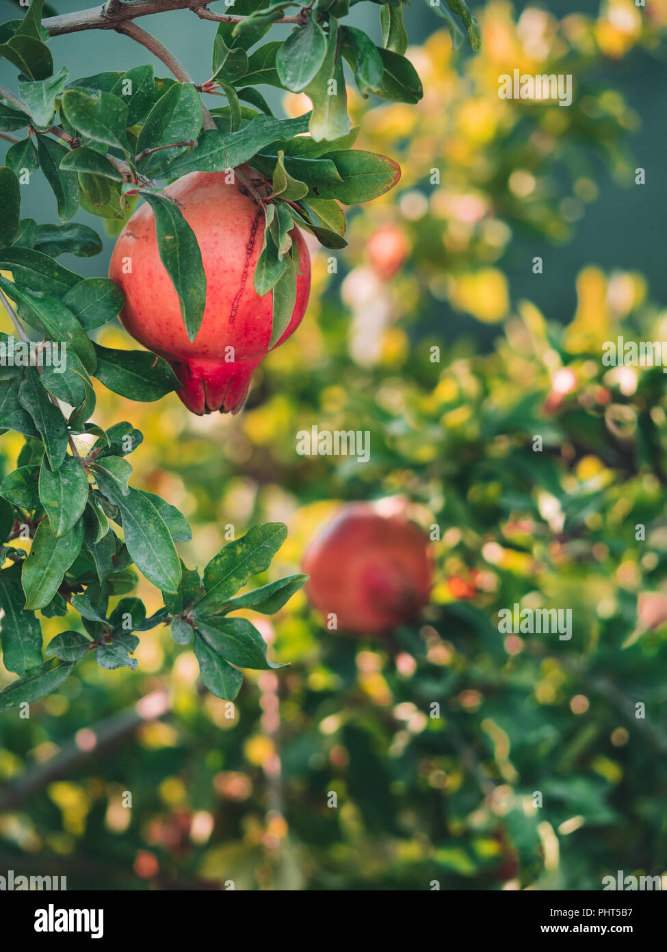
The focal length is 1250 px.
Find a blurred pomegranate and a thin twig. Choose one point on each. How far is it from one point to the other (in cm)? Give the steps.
Blurred pomegranate: at (369, 568), depth ≈ 85.0 cm
Thin twig: at (165, 60), depth ≈ 49.9 cm
Offset across the image ≈ 24.6 cm
Depth offset = 85.0 - 49.9 = 35.1 cm
Straight-line distance = √(offset across the image² + depth offset²) = √(24.6² + 35.1²) = 42.9 cm
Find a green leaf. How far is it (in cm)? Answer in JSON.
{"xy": [180, 260], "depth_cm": 47.3}
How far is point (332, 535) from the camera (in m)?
0.87
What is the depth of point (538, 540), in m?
0.86
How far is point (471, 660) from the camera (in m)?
0.90
